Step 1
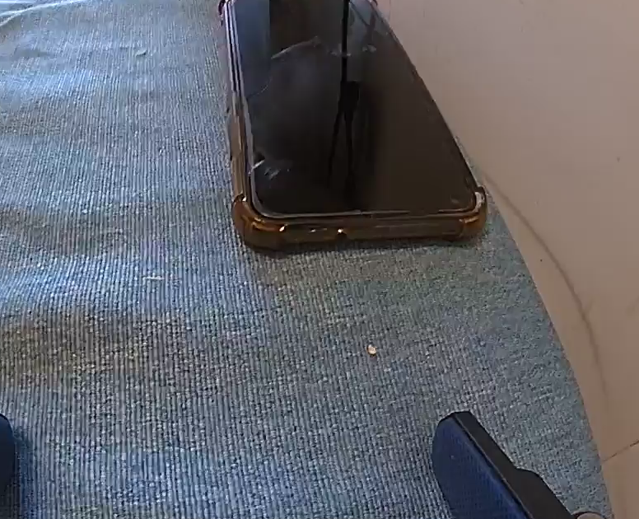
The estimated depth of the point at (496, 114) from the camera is 12.7 inches.
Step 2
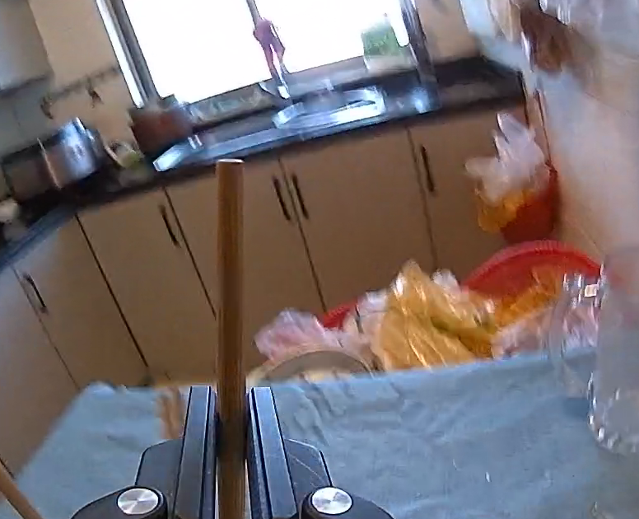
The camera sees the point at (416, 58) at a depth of 68.6 inches.
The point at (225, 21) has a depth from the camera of 72.8 inches.
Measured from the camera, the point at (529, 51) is 33.5 inches away.
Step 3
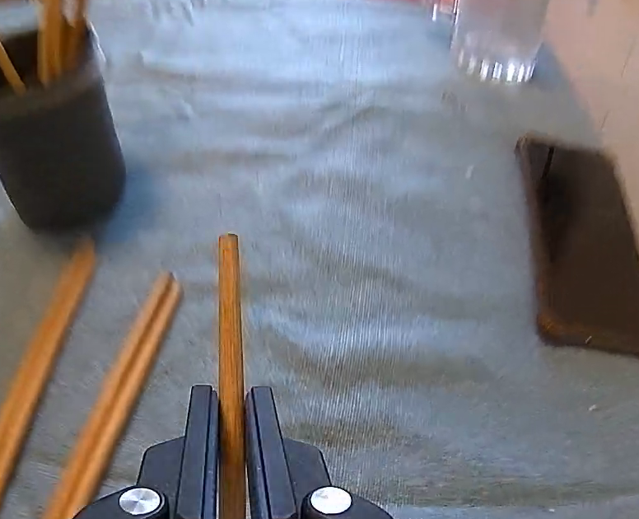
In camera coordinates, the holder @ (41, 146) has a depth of 8.8 inches.
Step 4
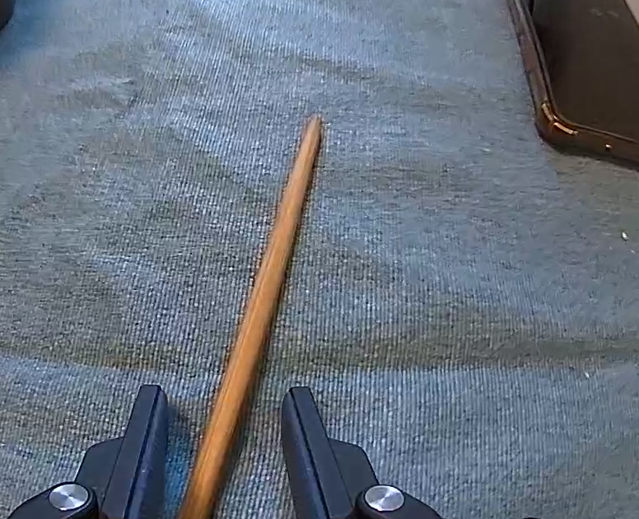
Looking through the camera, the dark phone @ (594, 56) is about 7.6 inches away.
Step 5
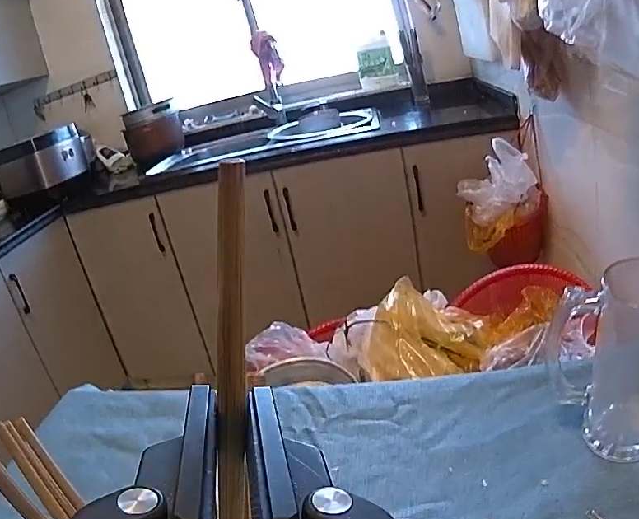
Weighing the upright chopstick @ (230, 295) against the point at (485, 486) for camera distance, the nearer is the upright chopstick @ (230, 295).
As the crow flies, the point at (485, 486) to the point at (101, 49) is 81.0 inches.
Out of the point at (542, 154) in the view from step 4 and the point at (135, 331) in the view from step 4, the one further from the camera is the point at (542, 154) in the view from step 4.
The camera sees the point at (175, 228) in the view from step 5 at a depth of 59.3 inches.
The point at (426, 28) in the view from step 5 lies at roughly 65.1 inches from the camera.
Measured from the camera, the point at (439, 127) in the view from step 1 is 7.7 inches away.
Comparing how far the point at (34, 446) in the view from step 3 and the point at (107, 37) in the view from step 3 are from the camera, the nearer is the point at (34, 446) in the view from step 3.
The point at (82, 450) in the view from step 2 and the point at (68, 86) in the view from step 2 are 73.8 inches apart.
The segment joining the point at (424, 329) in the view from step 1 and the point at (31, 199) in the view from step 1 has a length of 5.5 inches.
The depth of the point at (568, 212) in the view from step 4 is 6.4 inches.
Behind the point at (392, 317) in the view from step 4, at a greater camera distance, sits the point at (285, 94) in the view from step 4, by 1.4 inches.
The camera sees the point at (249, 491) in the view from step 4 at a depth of 4.6 inches.
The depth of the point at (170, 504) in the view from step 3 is 2.8 inches.
